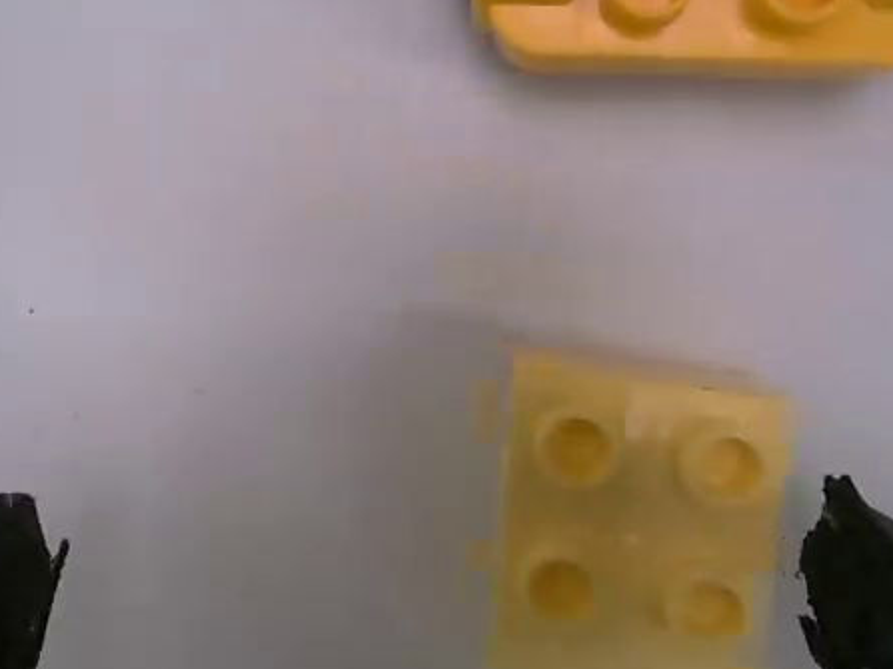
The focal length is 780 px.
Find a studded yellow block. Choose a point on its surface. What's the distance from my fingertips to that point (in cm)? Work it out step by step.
Where the fingertips would meet: pixel (422, 542), depth: about 9.5 cm
Studded yellow block: pixel (636, 540), depth: about 8.9 cm
Ahead = object depth - fingertip depth = 8.9 - 9.5 = -0.6 cm
Right of the fingertips: about 2.4 cm
Down from the fingertips: about -0.2 cm
Total distance = sqrt(ahead^2 + right^2 + down^2) = sqrt((-0.6)^2 + 2.4^2 + (-0.2)^2) = 2.5 cm
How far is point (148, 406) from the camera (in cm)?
11.7
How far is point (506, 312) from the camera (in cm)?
11.1
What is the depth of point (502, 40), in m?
0.093
